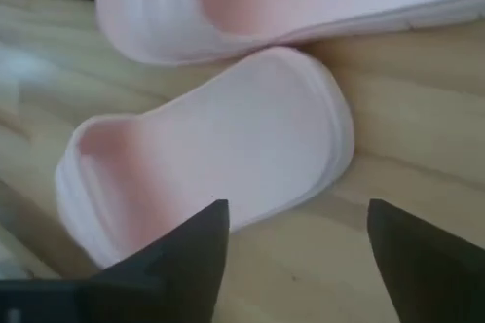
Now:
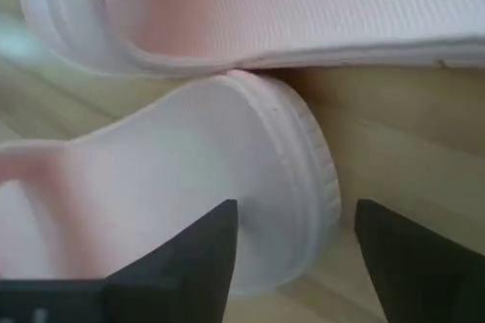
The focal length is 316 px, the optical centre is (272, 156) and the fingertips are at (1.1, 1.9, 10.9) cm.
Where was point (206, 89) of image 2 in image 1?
[260, 62]
